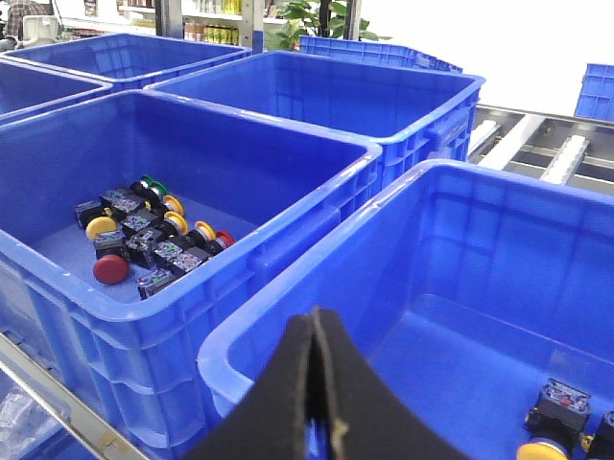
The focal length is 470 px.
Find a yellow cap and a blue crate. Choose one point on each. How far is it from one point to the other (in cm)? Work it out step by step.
Yellow cap: at (101, 224), depth: about 61.7 cm
Blue crate: at (273, 184), depth: about 59.5 cm
Gap in the image plane: about 23.1 cm
Depth gap = 61.7 - 59.5 = 2.2 cm
Distance = sqrt(gap in the image plane^2 + depth gap^2) = sqrt(23.1^2 + 2.2^2) = 23.2 cm
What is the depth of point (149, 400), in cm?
32.7
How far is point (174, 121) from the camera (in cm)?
65.3
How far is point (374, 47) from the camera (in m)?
1.515
